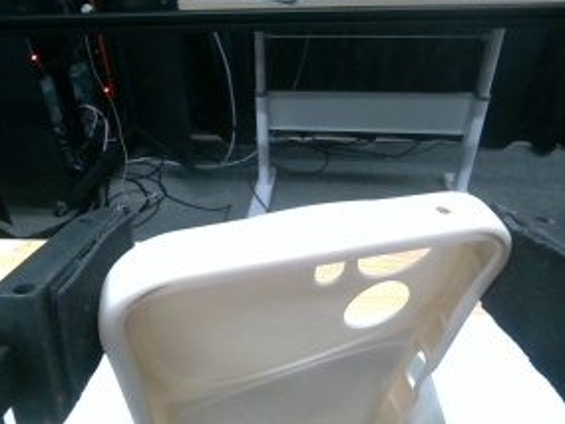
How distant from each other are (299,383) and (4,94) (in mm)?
1509

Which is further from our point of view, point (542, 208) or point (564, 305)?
point (542, 208)

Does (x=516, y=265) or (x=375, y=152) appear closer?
(x=516, y=265)

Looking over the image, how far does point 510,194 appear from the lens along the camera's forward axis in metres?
1.74

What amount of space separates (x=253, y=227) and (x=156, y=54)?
5.496 feet

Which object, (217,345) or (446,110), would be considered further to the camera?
(446,110)

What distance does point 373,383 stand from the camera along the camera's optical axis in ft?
0.38

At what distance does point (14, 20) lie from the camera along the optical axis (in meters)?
0.93

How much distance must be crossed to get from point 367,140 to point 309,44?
0.65 meters

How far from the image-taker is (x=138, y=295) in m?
0.07

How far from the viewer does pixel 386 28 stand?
88.6cm

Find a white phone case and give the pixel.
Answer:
[249, 307]

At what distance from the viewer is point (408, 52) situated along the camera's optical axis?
1.57 m

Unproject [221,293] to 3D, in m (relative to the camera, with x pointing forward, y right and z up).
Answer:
(0.079, -0.011, -0.015)

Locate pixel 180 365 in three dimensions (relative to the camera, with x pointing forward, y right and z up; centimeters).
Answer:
(8.6, -2.1, -3.1)

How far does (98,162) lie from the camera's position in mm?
1806

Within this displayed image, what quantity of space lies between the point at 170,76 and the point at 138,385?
1.61 metres

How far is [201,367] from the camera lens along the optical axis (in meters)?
0.09
